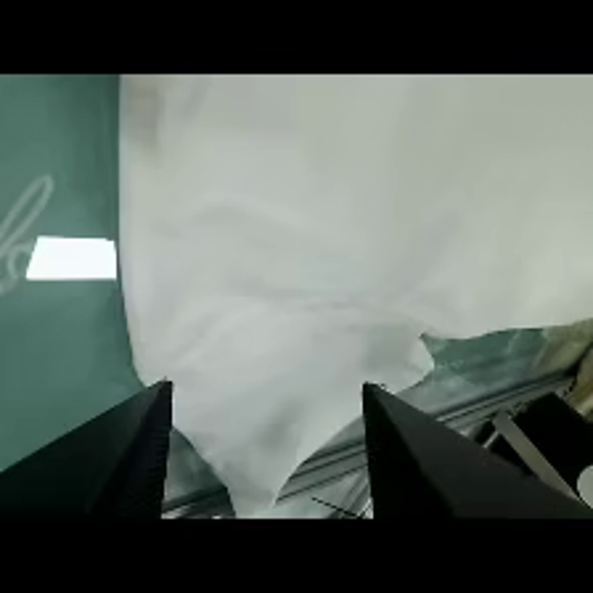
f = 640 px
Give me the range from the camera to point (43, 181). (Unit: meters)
0.201
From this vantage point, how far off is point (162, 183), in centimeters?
22.3
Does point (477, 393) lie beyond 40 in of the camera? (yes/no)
No.
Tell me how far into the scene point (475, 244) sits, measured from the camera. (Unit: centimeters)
41.9
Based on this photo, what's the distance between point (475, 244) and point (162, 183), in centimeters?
26.1
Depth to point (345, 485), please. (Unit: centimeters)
55.3
